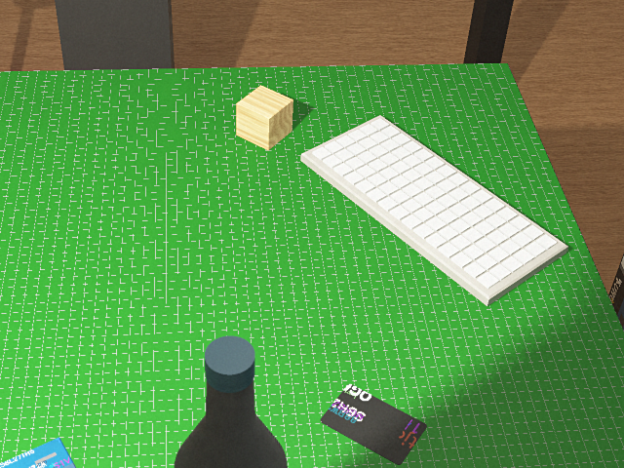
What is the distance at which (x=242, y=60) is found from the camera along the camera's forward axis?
2842mm

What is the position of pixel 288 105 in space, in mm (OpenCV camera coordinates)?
(-29, -154, 1218)

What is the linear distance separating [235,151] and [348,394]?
38.5 centimetres

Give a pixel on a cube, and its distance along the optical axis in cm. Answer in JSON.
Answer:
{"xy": [264, 117], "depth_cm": 119.6}

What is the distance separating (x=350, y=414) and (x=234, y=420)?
33.8cm

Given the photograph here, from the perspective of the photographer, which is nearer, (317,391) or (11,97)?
(317,391)

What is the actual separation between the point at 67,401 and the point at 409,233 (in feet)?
1.33

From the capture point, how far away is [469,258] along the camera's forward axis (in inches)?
42.55

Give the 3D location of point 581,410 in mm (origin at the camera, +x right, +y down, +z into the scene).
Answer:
(256, 168, 960)

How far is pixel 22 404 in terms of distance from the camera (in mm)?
934

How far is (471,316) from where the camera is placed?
1.04 metres

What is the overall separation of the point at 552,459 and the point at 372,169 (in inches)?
16.39

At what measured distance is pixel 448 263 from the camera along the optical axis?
42.44 inches

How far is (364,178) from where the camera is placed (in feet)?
3.85

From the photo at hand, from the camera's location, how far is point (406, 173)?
1.18 m

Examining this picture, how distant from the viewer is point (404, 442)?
923mm

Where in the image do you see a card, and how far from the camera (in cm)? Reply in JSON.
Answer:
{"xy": [373, 424], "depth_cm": 93.6}

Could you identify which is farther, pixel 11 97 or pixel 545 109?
pixel 545 109

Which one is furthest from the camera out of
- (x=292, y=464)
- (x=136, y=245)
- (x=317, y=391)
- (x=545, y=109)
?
(x=545, y=109)
